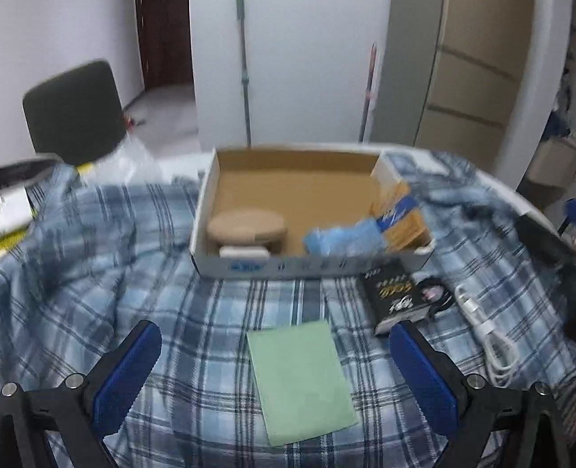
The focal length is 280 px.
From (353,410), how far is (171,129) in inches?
103.33

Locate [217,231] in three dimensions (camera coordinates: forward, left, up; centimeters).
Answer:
(24.6, 6.5, 0.2)

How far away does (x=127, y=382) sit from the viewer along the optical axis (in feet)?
0.225

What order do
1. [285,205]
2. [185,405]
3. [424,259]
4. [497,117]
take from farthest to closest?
1. [497,117]
2. [285,205]
3. [424,259]
4. [185,405]

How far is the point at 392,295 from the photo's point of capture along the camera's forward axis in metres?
0.222

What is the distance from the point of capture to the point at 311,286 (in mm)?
263

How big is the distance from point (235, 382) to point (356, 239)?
0.175m

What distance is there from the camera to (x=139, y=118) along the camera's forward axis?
2512 millimetres

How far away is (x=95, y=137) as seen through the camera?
772mm

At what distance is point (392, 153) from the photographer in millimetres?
478

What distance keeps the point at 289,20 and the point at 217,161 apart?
43.31 inches

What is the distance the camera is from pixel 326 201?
0.350 metres

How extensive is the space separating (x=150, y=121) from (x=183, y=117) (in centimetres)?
35.8

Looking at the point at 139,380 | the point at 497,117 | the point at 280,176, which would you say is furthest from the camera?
the point at 497,117

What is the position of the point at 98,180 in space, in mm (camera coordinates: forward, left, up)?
(281, 237, 69)

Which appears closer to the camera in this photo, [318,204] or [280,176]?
[318,204]

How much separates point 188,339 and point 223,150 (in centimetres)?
24.8

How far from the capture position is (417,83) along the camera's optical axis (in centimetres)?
91.9

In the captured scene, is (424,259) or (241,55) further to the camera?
(241,55)

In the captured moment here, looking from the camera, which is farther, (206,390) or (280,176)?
(280,176)

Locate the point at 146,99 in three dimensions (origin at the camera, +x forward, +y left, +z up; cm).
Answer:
(299.1, 184.8, 180.9)

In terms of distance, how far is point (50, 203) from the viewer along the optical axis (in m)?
0.277

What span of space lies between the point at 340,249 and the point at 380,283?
0.052 metres
